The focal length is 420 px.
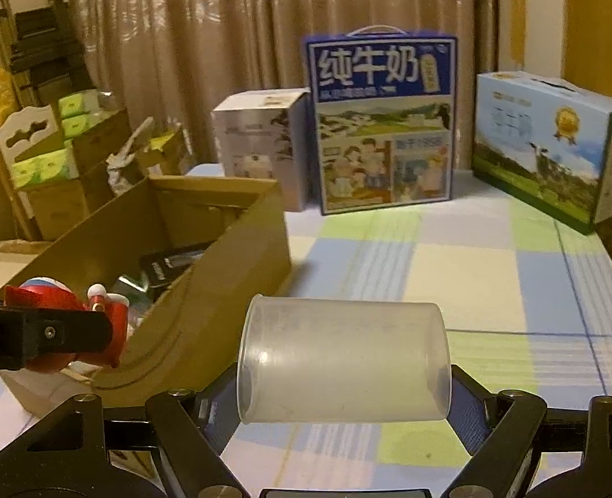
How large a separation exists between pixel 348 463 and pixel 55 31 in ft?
7.263

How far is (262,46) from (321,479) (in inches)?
62.21

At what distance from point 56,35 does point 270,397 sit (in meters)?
2.235

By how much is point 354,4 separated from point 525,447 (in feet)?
5.497

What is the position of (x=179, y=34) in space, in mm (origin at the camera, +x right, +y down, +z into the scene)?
(-567, -934, 1647)

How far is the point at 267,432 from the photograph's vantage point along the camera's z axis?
360 millimetres

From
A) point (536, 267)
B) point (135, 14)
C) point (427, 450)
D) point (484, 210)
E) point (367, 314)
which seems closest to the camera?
point (367, 314)

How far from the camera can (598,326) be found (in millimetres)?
410

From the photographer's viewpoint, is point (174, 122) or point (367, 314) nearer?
point (367, 314)

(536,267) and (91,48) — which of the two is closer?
(536,267)

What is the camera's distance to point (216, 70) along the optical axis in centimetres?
168.9

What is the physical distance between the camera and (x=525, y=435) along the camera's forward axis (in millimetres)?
69

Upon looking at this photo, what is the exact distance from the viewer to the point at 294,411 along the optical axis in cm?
12.0

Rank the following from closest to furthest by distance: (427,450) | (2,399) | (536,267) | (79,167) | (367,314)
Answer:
(367,314), (427,450), (2,399), (536,267), (79,167)

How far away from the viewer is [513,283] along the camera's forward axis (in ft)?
1.633

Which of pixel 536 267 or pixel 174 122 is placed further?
pixel 174 122

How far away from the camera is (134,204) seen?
22.18 inches

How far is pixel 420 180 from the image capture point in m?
0.676

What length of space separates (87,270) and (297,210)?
35.6cm

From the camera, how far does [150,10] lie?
1.592m

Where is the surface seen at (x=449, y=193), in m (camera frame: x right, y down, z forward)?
(0.241, -0.095, 0.695)

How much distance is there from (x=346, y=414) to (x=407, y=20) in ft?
5.188

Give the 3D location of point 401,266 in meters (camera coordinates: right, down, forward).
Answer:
(0.126, 0.023, 0.558)
